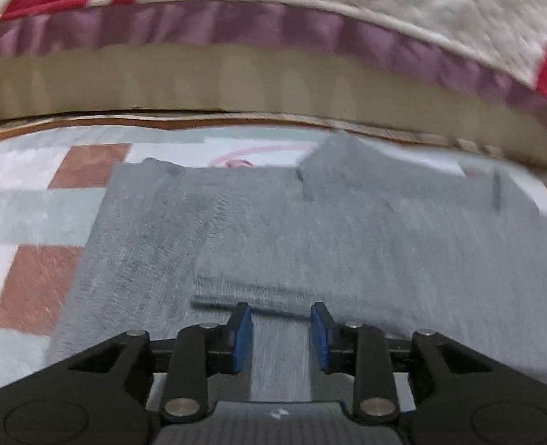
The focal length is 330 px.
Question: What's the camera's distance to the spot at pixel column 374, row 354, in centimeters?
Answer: I'd say 8.3cm.

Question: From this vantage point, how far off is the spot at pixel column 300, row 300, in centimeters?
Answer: Looks like 18.5cm.

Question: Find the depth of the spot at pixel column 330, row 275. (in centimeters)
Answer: 19.8cm from the camera.

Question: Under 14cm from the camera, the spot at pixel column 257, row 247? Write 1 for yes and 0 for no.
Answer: 0

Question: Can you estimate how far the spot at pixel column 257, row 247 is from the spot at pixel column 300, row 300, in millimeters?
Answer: About 46mm, straight-line.

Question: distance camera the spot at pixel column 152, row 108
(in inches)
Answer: The spot at pixel column 152, row 108 sits about 14.1in away.

